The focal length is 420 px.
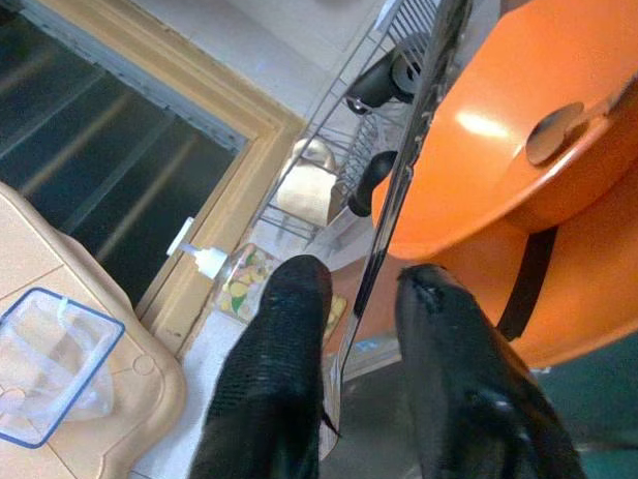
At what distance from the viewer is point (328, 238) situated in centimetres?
51.0

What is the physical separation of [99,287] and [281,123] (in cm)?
39.9

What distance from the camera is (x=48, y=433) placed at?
13.33 inches

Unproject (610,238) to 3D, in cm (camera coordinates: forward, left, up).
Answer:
(16.8, -11.9, 0.0)

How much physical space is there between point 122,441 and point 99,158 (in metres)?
0.393

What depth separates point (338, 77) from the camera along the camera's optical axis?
821 millimetres

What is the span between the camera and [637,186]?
6.66 inches

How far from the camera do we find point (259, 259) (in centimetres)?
41.1

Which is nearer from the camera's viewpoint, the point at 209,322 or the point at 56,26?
the point at 209,322

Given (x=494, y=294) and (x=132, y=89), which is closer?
(x=494, y=294)

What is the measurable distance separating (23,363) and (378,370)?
31.1 cm

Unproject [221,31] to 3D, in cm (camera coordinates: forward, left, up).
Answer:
(71.3, 16.5, 35.2)

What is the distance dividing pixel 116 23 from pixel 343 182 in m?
0.429

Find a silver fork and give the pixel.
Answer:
[399, 180]

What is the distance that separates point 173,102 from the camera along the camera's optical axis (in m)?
0.689

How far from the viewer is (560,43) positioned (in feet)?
0.809

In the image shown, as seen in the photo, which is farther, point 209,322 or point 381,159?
point 209,322

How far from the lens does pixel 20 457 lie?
0.358m
